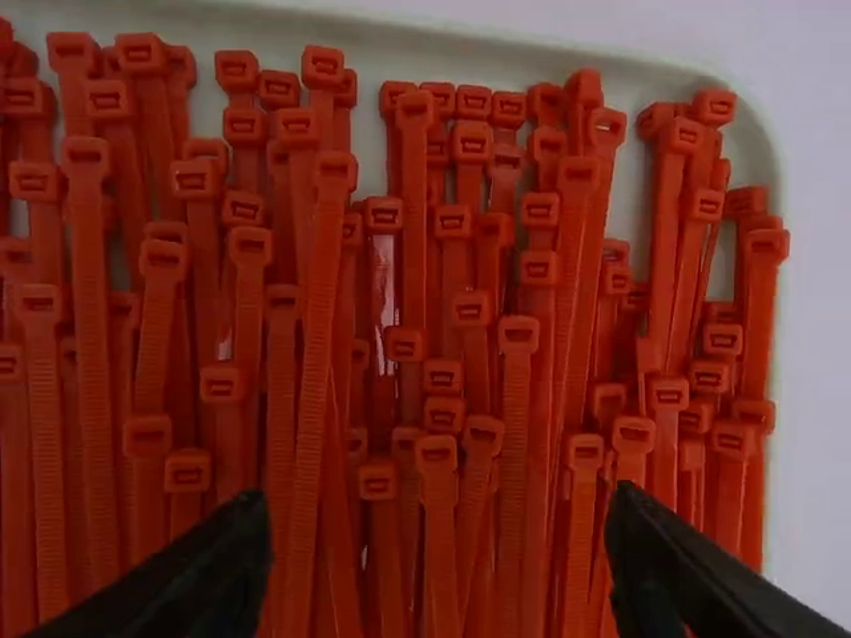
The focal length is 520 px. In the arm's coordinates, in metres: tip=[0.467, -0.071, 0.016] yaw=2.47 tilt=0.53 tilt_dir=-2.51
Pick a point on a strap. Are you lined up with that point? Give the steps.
Strap: at (142, 53)
Going straight down, the gripper lands at: (423, 481)
Gap right in the image ≈ -0.062 m
Gap up in the image ≈ 0.095 m
Image right, in the arm's axes = (cos(yaw), sin(yaw)) = (cos(2.47), sin(2.47)) = (-0.783, 0.622)
Image up, in the arm's axes = (-sin(yaw), cos(yaw)) = (-0.622, -0.783)
Move = gap right * image right + gap up * image up = -0.062 * (-0.783, 0.622) + 0.095 * (-0.622, -0.783) = (-0.011, -0.113) m
New position = tip + move = (0.467, -0.071) + (-0.011, -0.113) = (0.456, -0.184) m
Distance to move = sqrt((-0.011)^2 + (-0.113)^2) = 0.114 m
Lined up (within 0.02 m)? 0.114 >= 0.02, so no
